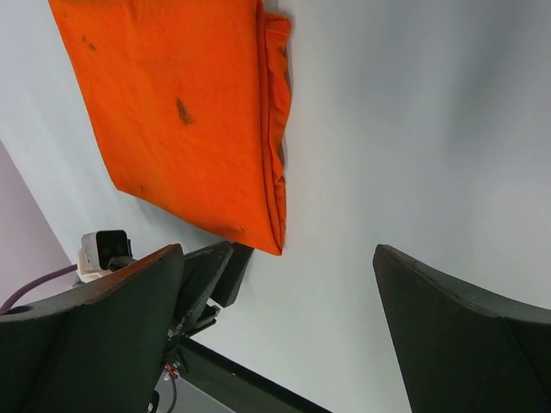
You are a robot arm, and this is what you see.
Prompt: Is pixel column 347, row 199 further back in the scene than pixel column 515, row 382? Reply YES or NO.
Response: YES

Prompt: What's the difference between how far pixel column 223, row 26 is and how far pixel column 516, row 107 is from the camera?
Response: 4.9 centimetres

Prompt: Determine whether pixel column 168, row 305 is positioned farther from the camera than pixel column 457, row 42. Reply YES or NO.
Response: NO

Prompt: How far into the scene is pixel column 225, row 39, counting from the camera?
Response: 22.6 centimetres

